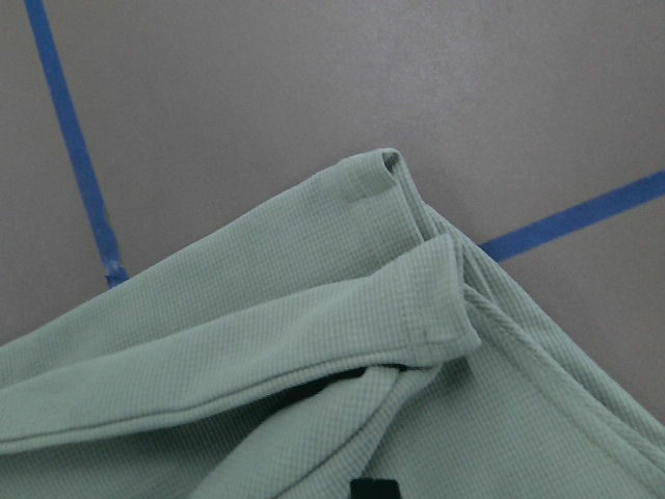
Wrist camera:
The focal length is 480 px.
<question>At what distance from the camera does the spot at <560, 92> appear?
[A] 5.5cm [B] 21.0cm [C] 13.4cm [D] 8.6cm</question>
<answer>[B] 21.0cm</answer>
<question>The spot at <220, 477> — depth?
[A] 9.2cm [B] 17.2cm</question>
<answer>[B] 17.2cm</answer>
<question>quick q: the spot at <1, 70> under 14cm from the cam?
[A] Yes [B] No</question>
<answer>[B] No</answer>
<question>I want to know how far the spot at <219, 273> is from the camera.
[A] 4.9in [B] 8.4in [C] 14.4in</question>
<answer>[B] 8.4in</answer>
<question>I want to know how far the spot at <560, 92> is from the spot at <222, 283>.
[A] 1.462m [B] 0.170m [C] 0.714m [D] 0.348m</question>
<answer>[B] 0.170m</answer>
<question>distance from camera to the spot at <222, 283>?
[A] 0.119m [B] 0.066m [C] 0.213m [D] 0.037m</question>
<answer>[C] 0.213m</answer>
